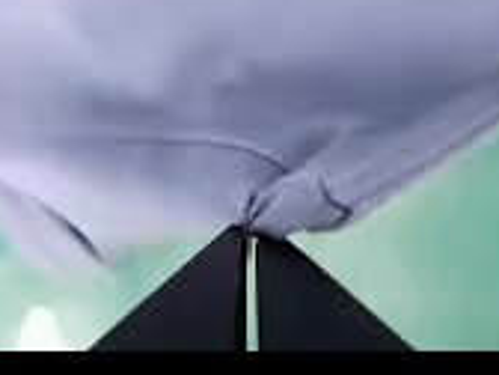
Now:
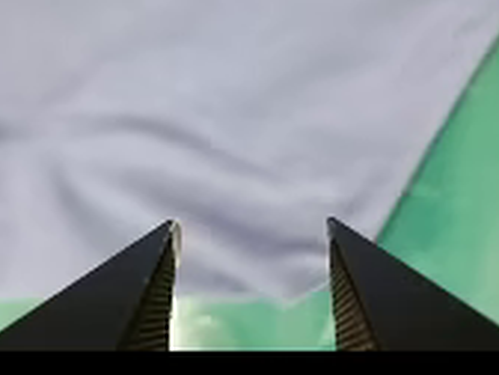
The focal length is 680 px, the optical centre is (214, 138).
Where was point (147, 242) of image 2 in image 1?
on the gripper
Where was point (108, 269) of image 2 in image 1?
on the gripper
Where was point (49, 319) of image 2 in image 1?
on the gripper
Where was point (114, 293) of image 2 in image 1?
on the gripper
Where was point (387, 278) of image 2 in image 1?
on the gripper
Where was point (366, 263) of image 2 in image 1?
on the gripper
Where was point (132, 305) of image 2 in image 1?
on the gripper
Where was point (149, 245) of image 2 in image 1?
on the gripper
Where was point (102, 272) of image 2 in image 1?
on the gripper
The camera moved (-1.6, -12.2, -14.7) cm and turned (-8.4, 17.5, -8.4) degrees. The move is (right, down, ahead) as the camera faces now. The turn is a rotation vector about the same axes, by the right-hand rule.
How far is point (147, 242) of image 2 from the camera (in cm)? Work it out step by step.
In image 1: it moves with the camera, so can't triangulate
Depth by eye ≈ 15.1 cm
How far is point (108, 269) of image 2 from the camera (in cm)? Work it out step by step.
In image 1: it moves with the camera, so can't triangulate
Depth by eye ≈ 13.6 cm
